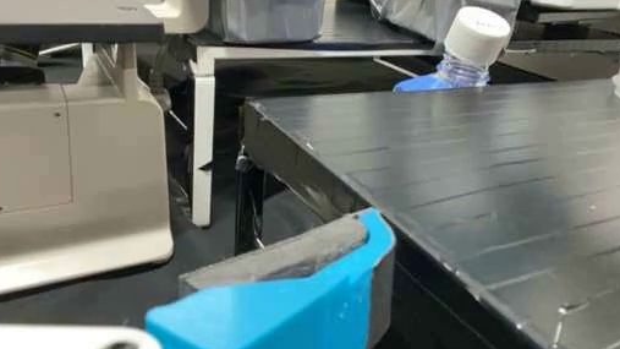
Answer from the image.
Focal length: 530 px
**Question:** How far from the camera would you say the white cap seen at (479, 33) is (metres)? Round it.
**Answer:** 0.37 metres

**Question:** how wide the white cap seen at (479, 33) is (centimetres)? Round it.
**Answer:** 4 centimetres

